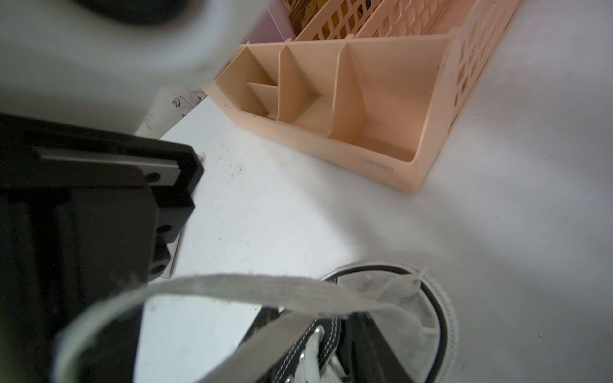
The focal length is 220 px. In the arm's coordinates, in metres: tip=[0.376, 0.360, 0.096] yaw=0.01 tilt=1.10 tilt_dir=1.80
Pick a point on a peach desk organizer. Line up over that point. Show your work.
Peach desk organizer: pixel (365, 116)
Where the gripper would land: (354, 327)
Gap right in the picture: about 0.038 m
Gap up in the picture: about 0.181 m
Picture right, in the arm's axes = (cos(yaw), sin(yaw)) = (cos(0.01), sin(0.01)) = (1.000, 0.010)
Picture up, in the arm's axes = (-sin(yaw), cos(yaw)) = (-0.010, 1.000)
Move = gap right * picture right + gap up * picture up = 0.038 * (1.000, 0.010) + 0.181 * (-0.010, 1.000) = (0.036, 0.181) m
New position = tip + move = (0.376, 0.360) + (0.036, 0.181) = (0.412, 0.541) m
Length of the move = sqrt(0.036^2 + 0.181^2) = 0.185 m
Lined up already (within 0.02 m)? 0.185 >= 0.02, so no
